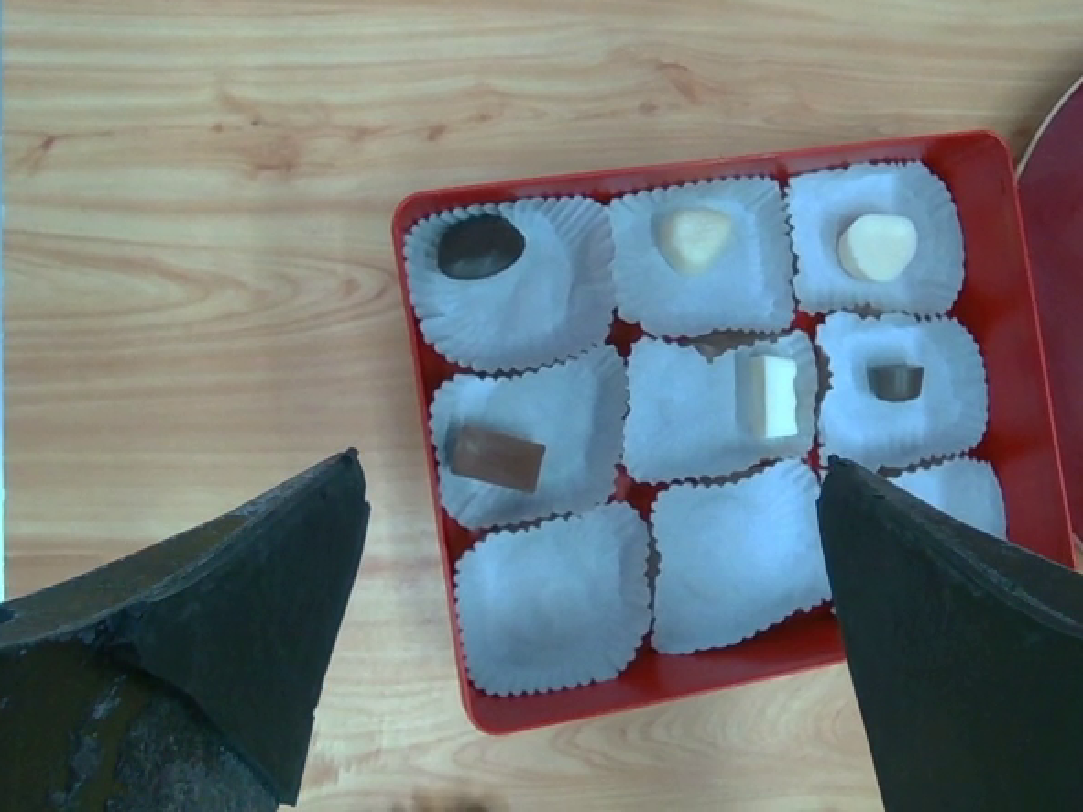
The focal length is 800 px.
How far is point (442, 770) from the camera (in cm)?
33.8
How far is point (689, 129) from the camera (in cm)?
36.4
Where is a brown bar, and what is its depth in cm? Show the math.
Position in the image: (495, 459)
Opposite edges: (453, 446), (540, 469)
Size in the image = sqrt((540 - 453)^2 + (469 - 446)^2) = 90 px
Real size ≈ 3.7 cm
Depth = focal length * real size / size in the image = 800 * 3.7 / 90 = 32.9 cm
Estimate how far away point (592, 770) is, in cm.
34.7
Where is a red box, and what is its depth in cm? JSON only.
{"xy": [798, 646], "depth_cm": 32.6}
